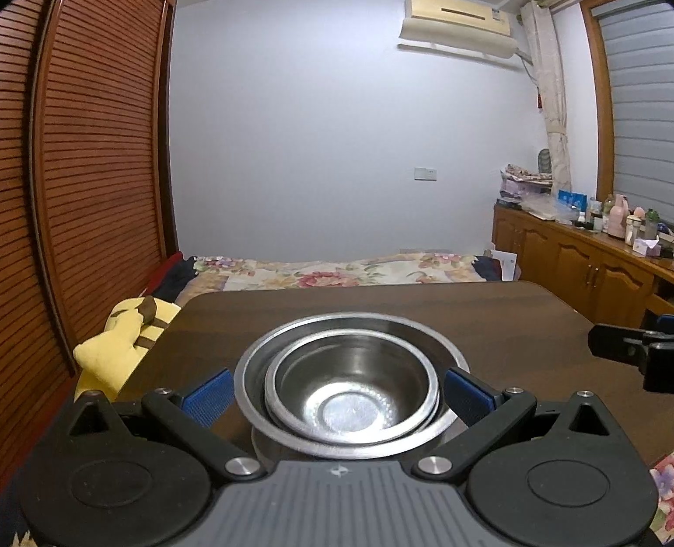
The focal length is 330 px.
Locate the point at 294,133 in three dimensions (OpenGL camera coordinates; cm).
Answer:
(-30.5, 100.2, -214.7)

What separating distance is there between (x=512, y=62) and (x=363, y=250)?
2066 millimetres

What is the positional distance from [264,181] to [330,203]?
1.667 ft

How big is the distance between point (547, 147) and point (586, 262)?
4.645 ft

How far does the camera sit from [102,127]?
0.786 metres

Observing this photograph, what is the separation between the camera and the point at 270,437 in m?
0.178

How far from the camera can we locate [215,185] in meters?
2.238

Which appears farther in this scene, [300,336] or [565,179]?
[565,179]

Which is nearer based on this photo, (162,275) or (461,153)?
(162,275)

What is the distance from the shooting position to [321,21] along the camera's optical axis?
6.123 feet

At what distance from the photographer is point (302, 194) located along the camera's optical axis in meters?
2.294

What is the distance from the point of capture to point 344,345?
0.295 m

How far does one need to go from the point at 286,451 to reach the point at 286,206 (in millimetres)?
2254

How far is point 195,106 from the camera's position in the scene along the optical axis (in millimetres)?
2035

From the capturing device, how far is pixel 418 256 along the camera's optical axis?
5.585ft

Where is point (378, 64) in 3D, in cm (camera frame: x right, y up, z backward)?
(29.5, 152.8, -199.9)
